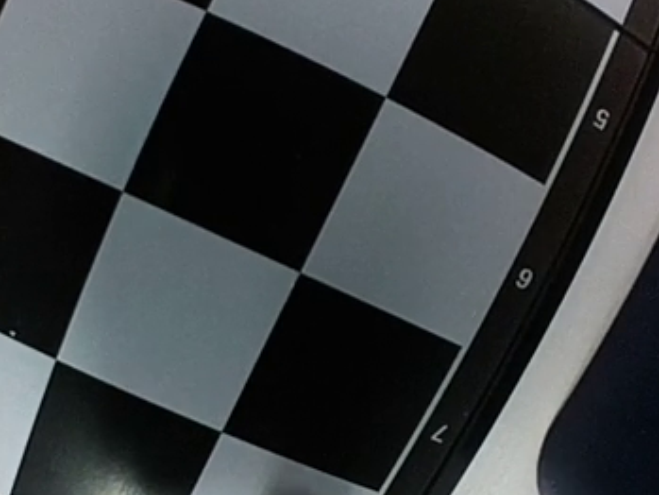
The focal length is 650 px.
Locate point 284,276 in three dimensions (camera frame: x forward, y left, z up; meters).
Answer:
(0.106, 0.007, -0.005)

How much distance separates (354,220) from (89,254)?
0.143ft

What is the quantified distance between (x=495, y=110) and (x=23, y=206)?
80 millimetres

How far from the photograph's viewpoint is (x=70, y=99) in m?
0.096

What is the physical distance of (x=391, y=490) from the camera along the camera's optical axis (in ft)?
0.380

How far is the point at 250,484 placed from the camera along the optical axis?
0.112 m

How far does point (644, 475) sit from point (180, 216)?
0.092 meters

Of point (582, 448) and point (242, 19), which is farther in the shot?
point (582, 448)

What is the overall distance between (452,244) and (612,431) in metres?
0.051

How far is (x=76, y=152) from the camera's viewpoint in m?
0.098

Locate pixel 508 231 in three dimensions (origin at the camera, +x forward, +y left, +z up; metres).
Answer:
(0.109, -0.031, 0.003)

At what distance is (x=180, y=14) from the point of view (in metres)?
0.096

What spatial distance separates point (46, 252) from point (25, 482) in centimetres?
4.5

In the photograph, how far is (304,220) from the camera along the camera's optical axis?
4.11 inches

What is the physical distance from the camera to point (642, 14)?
105mm

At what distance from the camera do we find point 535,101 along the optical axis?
0.106m

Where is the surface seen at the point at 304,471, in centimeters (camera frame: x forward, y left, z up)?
(11.3, 0.4, -4.1)

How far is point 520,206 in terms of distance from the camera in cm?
10.9

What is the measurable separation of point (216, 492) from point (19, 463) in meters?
0.037
